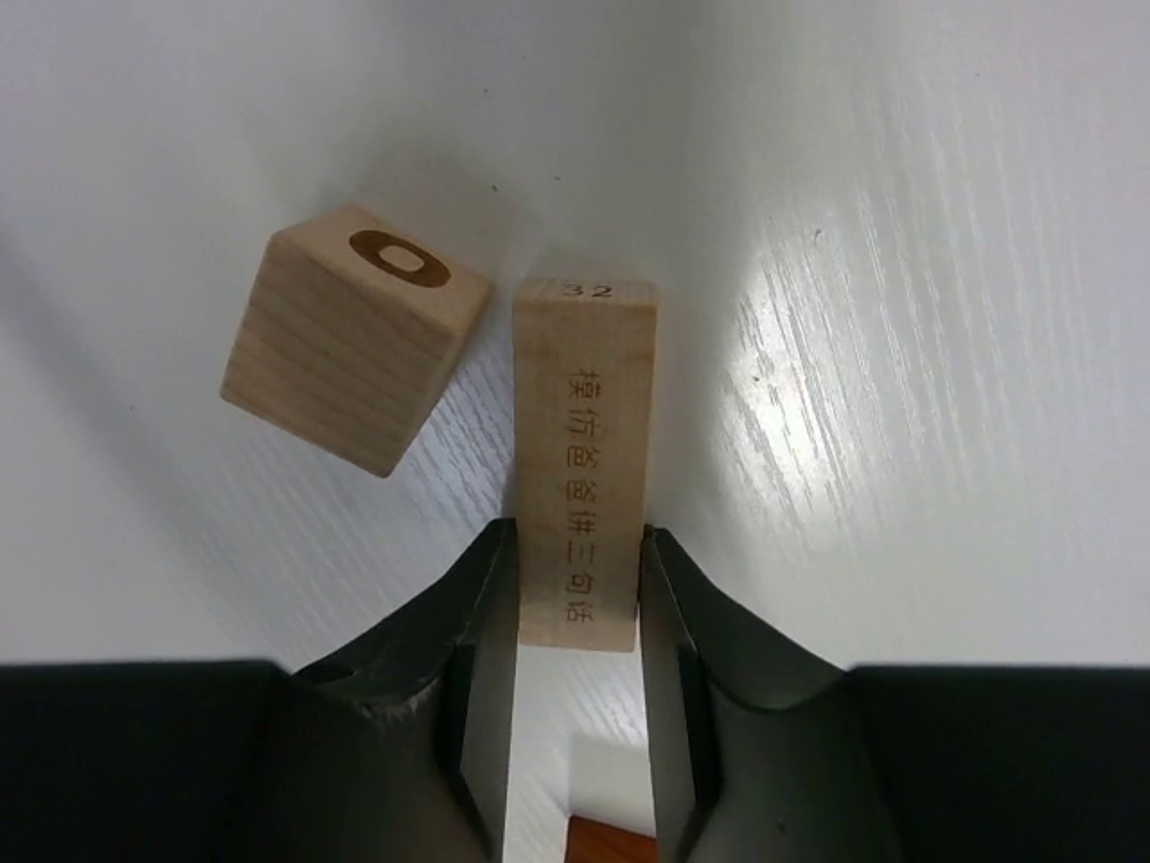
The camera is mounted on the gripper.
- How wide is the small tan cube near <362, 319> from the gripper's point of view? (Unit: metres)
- Approximately 0.03 meters.
